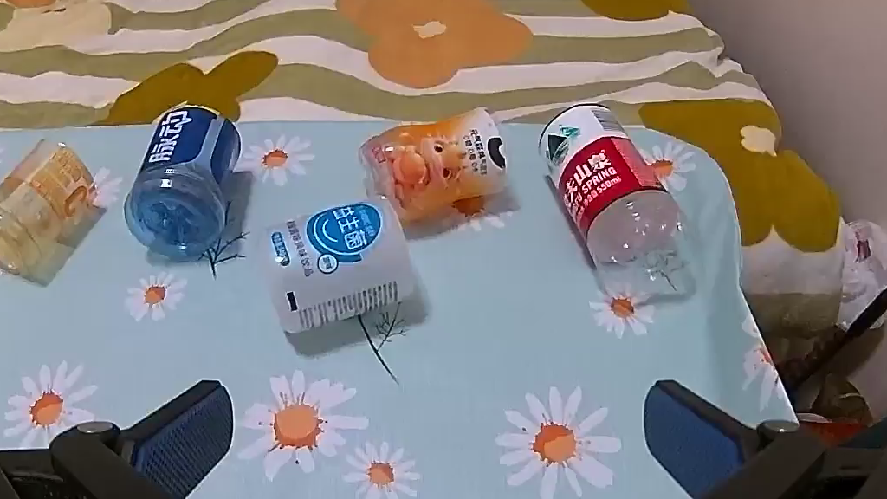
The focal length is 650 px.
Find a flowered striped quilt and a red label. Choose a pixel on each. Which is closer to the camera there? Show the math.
Flowered striped quilt: pixel (521, 4), depth ≈ 97.9 cm
Red label: pixel (608, 169), depth ≈ 37.3 cm
Depths: 37.3 < 97.9
Closer to the camera: red label
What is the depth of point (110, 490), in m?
0.069
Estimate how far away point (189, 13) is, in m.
1.000
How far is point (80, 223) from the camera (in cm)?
41.7
